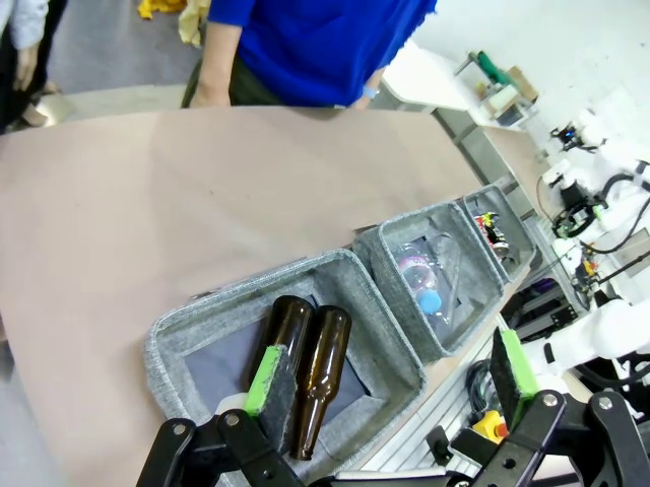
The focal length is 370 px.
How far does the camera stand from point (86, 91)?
1.424 meters

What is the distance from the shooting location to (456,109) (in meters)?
1.402

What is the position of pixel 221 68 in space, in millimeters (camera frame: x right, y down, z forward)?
(-199, -347, 632)

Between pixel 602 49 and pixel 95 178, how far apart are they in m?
3.846

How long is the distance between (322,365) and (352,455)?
10.9cm

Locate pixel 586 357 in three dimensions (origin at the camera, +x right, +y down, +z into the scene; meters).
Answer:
(0.664, 0.277, 0.743)

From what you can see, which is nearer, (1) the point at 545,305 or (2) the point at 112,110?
(2) the point at 112,110

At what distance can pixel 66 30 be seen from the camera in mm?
1478

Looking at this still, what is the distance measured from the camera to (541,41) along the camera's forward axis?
271.9 cm

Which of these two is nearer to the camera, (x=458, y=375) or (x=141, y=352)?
(x=141, y=352)

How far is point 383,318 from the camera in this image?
46.9cm

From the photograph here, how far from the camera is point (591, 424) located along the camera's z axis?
0.279 ft

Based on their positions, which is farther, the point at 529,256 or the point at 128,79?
the point at 128,79

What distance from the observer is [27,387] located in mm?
265

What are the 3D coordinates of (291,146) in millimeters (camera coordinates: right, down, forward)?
(-61, -188, 658)

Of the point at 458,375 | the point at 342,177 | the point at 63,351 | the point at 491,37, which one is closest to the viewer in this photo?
the point at 63,351

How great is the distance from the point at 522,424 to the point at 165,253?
429mm

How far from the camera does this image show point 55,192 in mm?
370

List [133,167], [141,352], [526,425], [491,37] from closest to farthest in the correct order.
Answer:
1. [526,425]
2. [141,352]
3. [133,167]
4. [491,37]

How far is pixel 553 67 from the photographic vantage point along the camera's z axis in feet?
9.001

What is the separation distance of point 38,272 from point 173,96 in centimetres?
172.7

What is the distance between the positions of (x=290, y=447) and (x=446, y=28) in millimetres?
3340

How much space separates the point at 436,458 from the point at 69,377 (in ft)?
2.266
